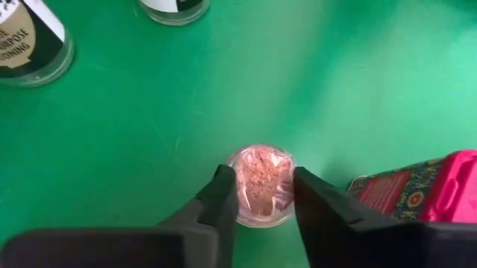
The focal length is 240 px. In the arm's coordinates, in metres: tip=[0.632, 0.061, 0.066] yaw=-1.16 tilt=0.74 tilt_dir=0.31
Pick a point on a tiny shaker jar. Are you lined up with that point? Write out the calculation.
Tiny shaker jar: at (261, 184)
Spot straight below the gripper: (266, 176)
Error right in the picture ≈ -0.003 m
Error up in the picture ≈ -0.004 m
Picture right, in the arm's axes = (cos(yaw), sin(yaw)) = (cos(-1.16), sin(-1.16)) = (0.399, -0.917)
Picture up, in the arm's axes = (-sin(yaw), cos(yaw)) = (0.917, 0.399)
Move = error right × picture right + error up × picture up = -0.003 × (0.399, -0.917) + (-0.004) × (0.917, 0.399) = (-0.005, 0.001) m
Target = tip + move = (0.632, 0.061) + (-0.005, 0.001) = (0.627, 0.062) m
Distance to move = √((-0.005)² + 0.001²) = 0.005 m
Lined up (within 0.02 m)? 0.005 < 0.02, so yes
